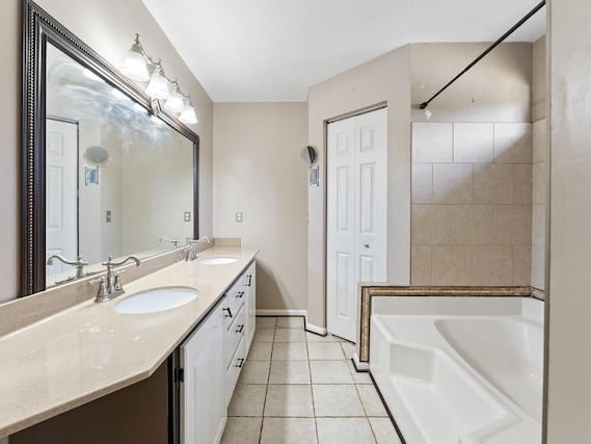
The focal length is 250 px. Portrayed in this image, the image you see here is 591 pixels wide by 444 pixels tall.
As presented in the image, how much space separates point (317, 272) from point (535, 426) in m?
1.76

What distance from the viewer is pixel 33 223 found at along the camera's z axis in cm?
85

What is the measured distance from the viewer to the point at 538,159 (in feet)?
6.09

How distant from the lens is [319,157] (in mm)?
2539

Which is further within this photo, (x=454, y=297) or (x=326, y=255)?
(x=326, y=255)

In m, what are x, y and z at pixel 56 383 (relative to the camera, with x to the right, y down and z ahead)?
(-0.57, 0.39, 0.60)

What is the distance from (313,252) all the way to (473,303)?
1356 millimetres

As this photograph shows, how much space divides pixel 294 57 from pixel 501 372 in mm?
2765

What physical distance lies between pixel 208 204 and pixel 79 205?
66.7 inches

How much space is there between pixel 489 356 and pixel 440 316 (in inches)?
14.5

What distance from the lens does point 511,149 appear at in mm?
1909

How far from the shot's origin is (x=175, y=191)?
2014 millimetres

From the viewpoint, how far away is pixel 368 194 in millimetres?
2262

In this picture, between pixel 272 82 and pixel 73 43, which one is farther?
pixel 272 82

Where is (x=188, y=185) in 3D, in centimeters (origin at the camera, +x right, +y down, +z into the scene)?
(-96, -33, 225)

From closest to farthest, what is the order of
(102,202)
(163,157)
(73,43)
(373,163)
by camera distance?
(73,43) < (102,202) < (163,157) < (373,163)

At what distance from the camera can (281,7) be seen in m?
1.58

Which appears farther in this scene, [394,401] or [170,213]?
[170,213]

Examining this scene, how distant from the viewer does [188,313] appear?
1030mm

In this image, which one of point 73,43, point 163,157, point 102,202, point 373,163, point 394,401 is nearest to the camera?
point 73,43

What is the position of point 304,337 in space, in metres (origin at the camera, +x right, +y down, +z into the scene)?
(0.09, 1.13, 2.51)

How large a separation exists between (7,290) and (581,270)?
1.42m

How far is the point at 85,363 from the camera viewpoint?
2.23ft
